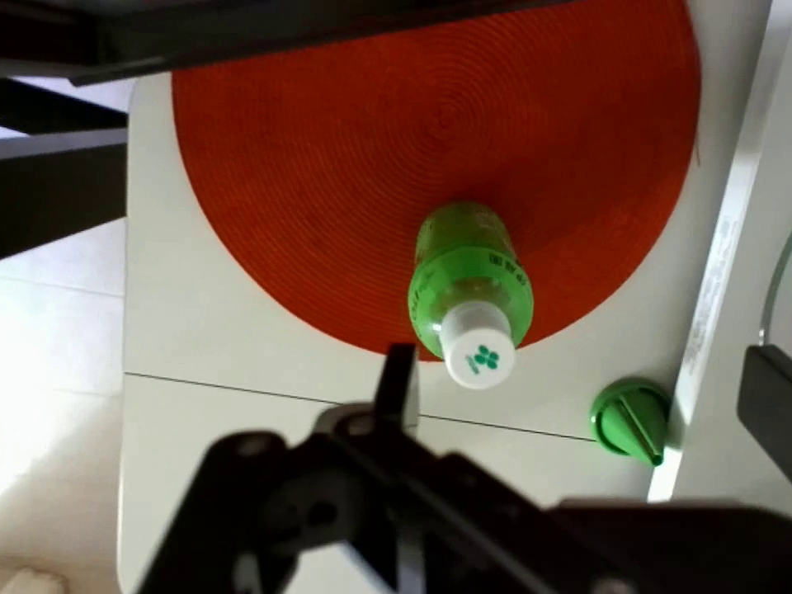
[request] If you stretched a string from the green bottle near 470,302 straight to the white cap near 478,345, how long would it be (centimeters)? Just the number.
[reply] 3.0
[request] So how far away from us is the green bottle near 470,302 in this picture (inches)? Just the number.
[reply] 11.2
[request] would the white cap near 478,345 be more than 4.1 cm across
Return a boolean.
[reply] False
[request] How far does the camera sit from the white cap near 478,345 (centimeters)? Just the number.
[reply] 26.2
